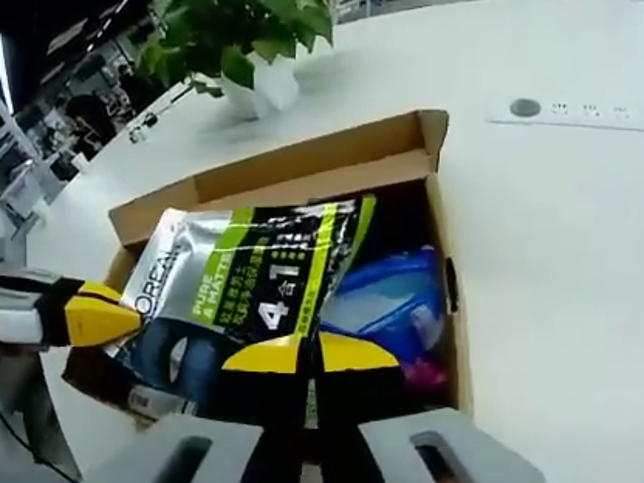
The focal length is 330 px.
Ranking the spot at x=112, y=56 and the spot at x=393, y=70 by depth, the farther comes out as the spot at x=112, y=56.
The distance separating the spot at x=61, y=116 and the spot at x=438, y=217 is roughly 6.282m.
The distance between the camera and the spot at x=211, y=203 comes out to 0.396m.
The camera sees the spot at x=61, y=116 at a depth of 3.991m.
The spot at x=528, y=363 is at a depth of 0.169m.
